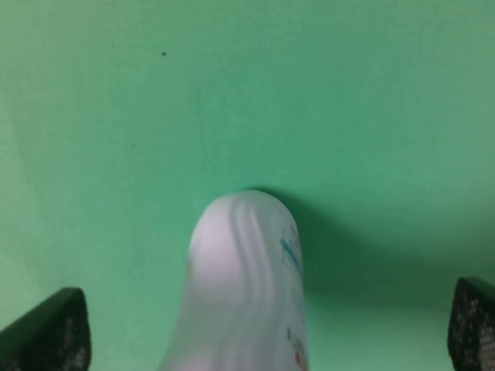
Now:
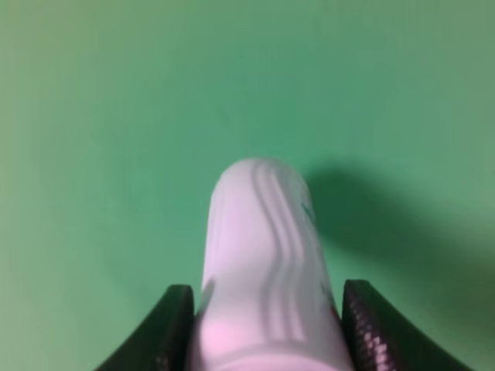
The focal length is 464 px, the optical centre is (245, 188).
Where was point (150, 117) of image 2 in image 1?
[63, 56]
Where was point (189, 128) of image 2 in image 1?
[119, 73]
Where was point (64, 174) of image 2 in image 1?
out of view
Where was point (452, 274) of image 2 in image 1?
[451, 257]
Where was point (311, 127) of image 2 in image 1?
[282, 73]
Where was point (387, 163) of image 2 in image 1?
[379, 122]
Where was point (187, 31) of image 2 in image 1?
out of view
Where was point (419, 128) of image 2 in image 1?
[423, 76]
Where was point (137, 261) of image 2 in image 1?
[61, 244]
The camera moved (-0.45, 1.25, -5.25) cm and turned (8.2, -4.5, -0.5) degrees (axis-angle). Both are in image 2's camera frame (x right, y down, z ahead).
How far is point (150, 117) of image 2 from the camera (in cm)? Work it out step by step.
In image 1: (63, 56)
Lens distortion: small
With the camera's turn undone = (63, 56) rotated by (-8.2, 4.5, 0.5) degrees = (109, 127)
Disparity in x = 109 - 150 = -41 px
Pixels from centre = 109 - 245 = -136 px
Depth = (focal length * move right - pixels from centre * move ahead) / disparity = (464 * (-0.45) - (-136) * (-5.25)) / (-41) = (-208.8 - 714) / (-41) = -922.8 / (-41) = 22.5 cm
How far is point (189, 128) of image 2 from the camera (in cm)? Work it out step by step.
In image 1: (119, 73)
Lens distortion: small
With the camera's turn undone = (119, 73) rotated by (-8.2, 4.5, 0.5) degrees = (161, 142)
Disparity in x = 161 - 189 = -28 px
Pixels from centre = 161 - 245 = -84 px
Depth = (focal length * move right - pixels from centre * move ahead) / disparity = (464 * (-0.45) - (-84) * (-5.25)) / (-28) = (-208.8 - 441) / (-28) = -649.8 / (-28) = 23.2 cm
